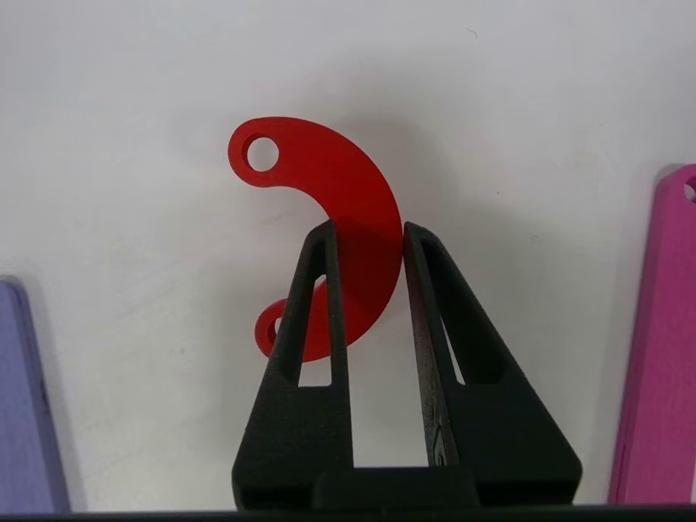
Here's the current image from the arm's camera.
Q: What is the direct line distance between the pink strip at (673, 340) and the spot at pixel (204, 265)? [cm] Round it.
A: The distance is about 15 cm.
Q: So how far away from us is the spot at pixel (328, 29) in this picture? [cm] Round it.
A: The depth is 17 cm.
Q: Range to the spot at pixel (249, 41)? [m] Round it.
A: Approximately 0.17 m.
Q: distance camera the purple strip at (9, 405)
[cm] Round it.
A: Maybe 14 cm.
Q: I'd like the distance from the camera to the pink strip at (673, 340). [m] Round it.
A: 0.14 m.
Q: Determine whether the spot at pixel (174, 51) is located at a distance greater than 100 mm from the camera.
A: Yep
